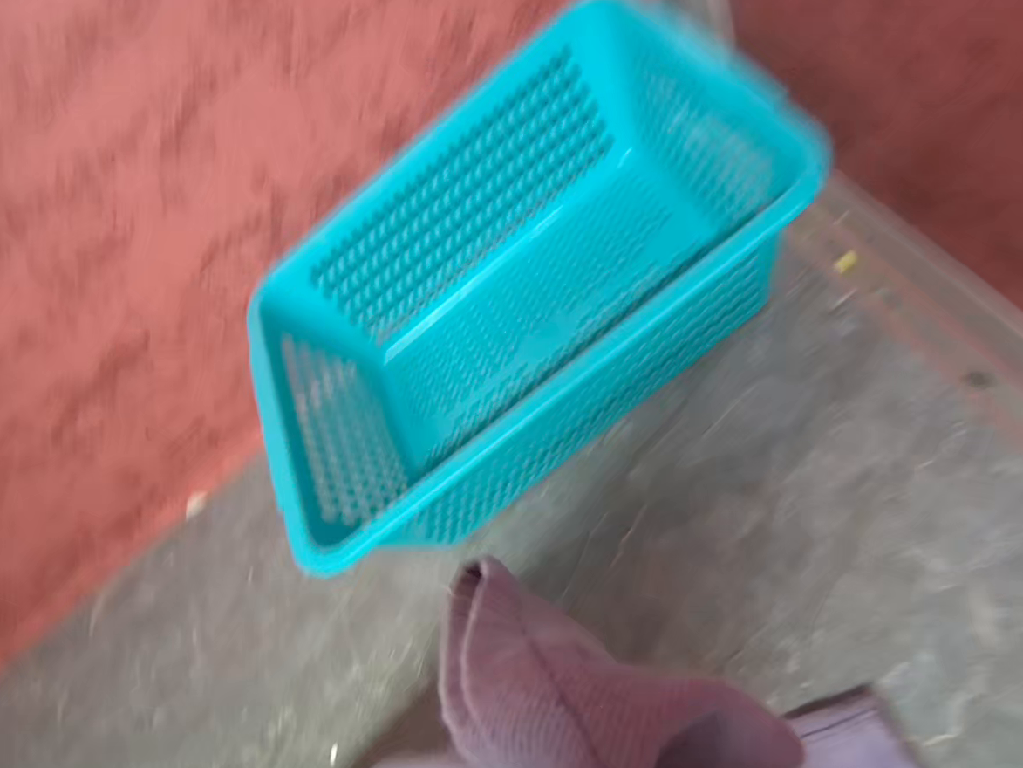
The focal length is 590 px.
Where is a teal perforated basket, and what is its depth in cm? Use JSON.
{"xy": [555, 248], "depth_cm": 49.1}
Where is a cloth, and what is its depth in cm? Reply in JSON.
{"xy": [596, 757], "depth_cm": 9.5}
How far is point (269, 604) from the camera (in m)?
0.485
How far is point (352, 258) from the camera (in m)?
0.463
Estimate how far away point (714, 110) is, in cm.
35.5
